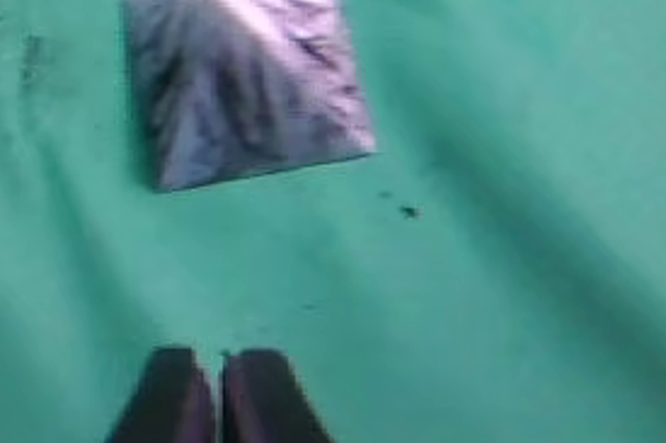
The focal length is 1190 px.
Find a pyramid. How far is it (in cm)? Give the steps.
Position in the image: (240, 56)
Opposite edges: (137, 96), (353, 51)
Apparent size = √((353 − 137)² + (96 − 51)²) = 221 px
Real size ≈ 6.1 cm
Depth = focal length × real size / apparent size = 1190 × 6.1 / 221 = 32.8 cm
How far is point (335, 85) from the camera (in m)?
0.324
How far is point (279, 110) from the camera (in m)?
0.314
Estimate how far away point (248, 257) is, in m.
0.317
